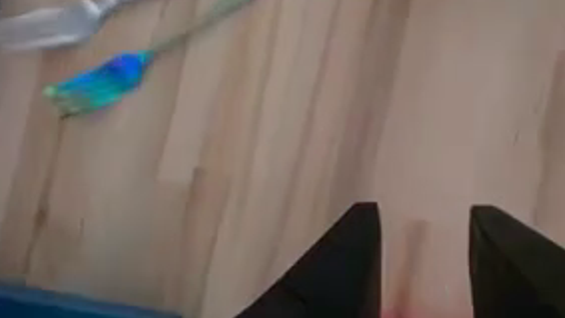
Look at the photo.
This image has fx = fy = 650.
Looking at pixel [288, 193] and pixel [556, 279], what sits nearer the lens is pixel [556, 279].
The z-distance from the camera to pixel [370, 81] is 44.0 centimeters.
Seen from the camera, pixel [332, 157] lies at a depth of 43.8 centimeters.
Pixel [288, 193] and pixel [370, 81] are 9.4 centimeters apart.
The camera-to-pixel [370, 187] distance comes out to 43.5 centimeters.
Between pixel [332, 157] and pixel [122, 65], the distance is 15.2 centimeters.
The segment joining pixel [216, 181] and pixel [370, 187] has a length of 10.2 centimeters.
